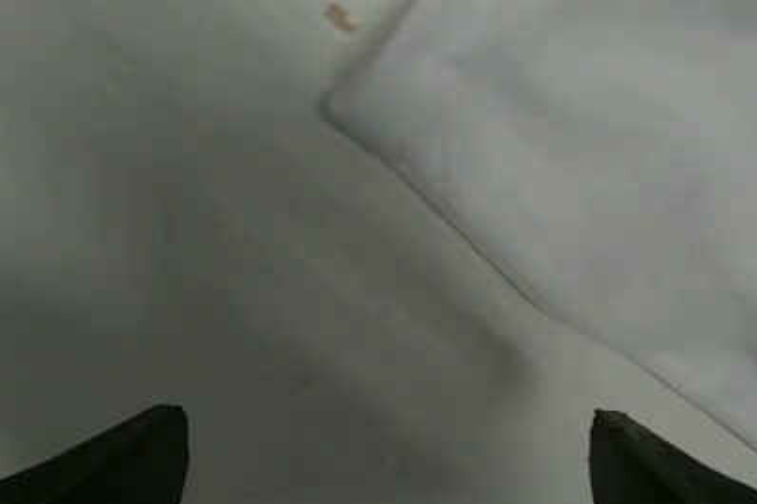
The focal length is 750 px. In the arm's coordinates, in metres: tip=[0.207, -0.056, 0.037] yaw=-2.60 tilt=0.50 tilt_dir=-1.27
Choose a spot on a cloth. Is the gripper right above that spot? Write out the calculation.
Cloth: at (723, 111)
Where the gripper would land: (374, 369)
Offset right in the picture ~ 0.073 m
Offset up in the picture ~ 0.058 m
Picture right, in the arm's axes = (cos(yaw), sin(yaw)) = (cos(-2.60), sin(-2.60)) = (-0.857, -0.516)
Picture up, in the arm's axes = (-sin(yaw), cos(yaw)) = (0.516, -0.857)
Move = offset right * picture right + offset up * picture up = 0.073 * (-0.857, -0.516) + 0.058 * (0.516, -0.857) = (-0.033, -0.087) m
New position = tip + move = (0.207, -0.056) + (-0.033, -0.087) = (0.174, -0.143) m
Distance to move = sqrt((-0.033)**2 + (-0.087)**2) = 0.093 m
Lined up (within 0.02 m)? 0.093 >= 0.02, so no
